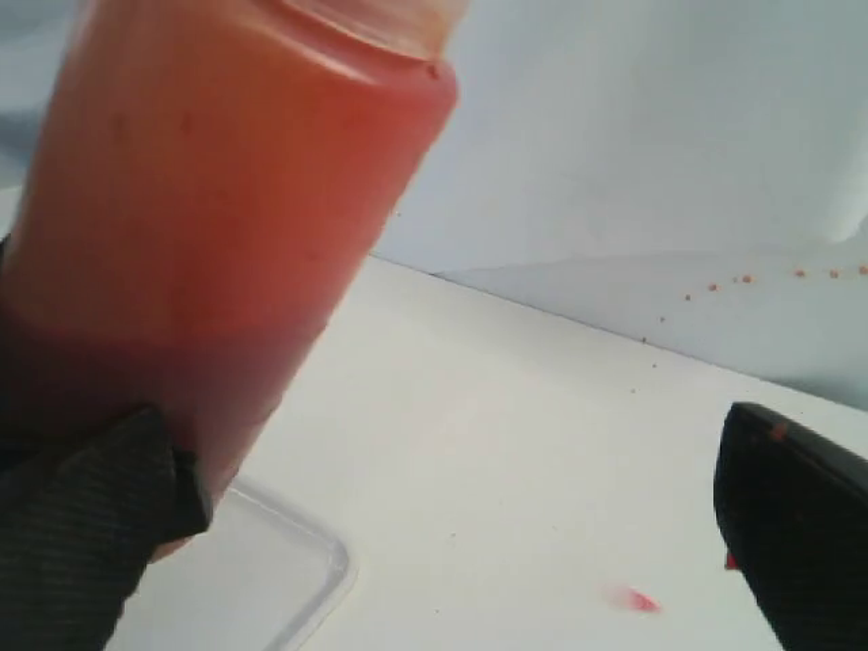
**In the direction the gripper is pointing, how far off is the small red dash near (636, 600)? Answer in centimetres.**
~21.3 centimetres.

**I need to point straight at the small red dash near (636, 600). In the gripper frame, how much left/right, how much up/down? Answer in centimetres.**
Right: 12.3 centimetres; down: 23.7 centimetres.

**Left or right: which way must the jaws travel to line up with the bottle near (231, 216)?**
Left.

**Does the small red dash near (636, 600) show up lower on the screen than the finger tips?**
Yes.

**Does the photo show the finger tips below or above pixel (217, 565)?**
Above.

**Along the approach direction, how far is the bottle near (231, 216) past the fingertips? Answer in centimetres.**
~0.9 centimetres.

